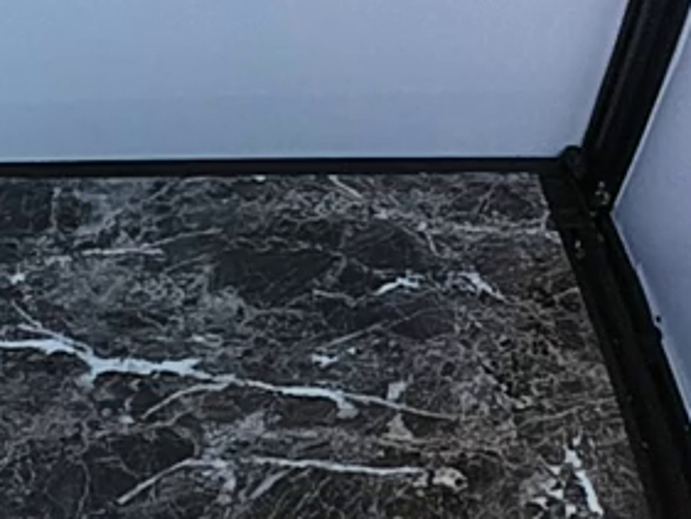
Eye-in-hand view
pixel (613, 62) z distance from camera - 54.9 centimeters.
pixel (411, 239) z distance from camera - 51.3 centimeters.
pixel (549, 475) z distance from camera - 41.6 centimeters.
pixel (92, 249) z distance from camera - 48.0 centimeters.
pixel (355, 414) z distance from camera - 42.8 centimeters.
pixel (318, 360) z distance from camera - 44.8 centimeters.
